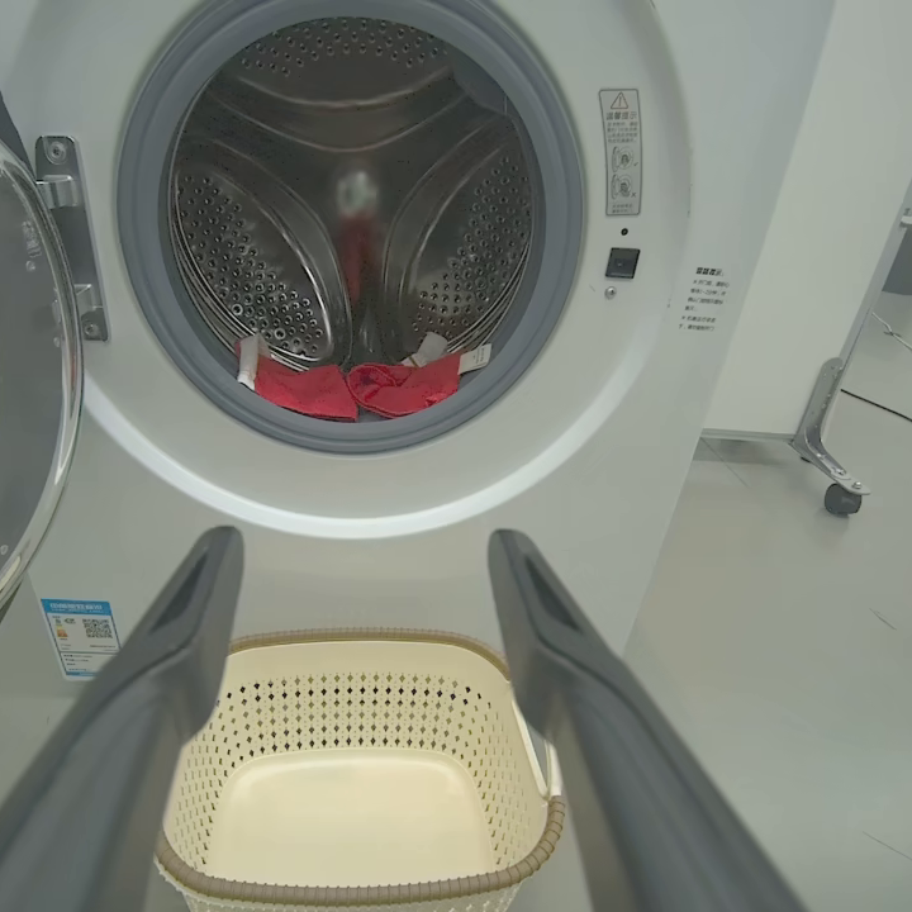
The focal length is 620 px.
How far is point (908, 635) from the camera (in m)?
0.76
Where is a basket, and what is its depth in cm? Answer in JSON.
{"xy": [361, 799], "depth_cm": 52.2}
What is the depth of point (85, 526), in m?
0.50
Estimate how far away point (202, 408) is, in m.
0.48
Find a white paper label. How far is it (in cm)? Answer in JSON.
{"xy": [621, 99], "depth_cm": 37.6}
